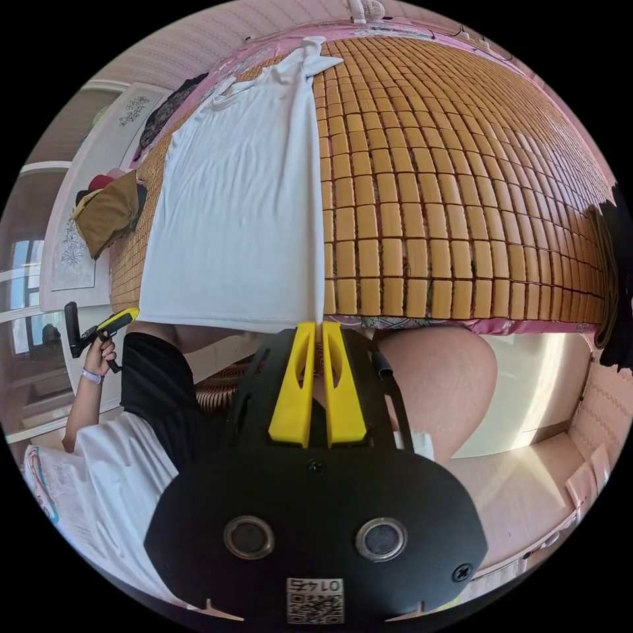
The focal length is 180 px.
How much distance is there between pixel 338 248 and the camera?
17.3 cm

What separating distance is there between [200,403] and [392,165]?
0.494 m

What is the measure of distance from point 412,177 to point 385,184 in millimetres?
30

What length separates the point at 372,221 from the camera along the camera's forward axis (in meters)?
0.157

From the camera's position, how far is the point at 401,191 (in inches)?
5.60

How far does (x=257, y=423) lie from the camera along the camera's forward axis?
60 mm

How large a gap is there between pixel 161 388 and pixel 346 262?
0.431 m

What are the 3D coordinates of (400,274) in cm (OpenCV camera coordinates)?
(7.9, -4.5, 15.6)

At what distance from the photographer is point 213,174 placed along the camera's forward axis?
22.4 cm

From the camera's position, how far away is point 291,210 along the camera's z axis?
181mm

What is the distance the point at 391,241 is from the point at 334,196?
7.9 cm

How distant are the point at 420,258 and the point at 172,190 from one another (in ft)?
1.604

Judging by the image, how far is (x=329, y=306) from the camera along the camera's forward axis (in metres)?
0.187

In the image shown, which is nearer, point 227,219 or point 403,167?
point 403,167

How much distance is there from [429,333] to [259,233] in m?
0.219

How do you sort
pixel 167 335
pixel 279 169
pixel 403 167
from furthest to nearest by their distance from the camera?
pixel 167 335 → pixel 279 169 → pixel 403 167

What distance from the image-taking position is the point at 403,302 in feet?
0.530

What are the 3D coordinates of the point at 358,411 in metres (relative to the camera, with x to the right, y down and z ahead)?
(0.017, 0.033, 0.064)

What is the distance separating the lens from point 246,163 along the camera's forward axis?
199mm

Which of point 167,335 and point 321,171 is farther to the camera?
point 167,335

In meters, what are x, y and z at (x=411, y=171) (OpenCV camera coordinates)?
(0.098, -0.154, 0.133)

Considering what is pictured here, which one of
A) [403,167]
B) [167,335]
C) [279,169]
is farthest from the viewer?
[167,335]

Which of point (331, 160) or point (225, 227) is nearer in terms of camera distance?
point (331, 160)
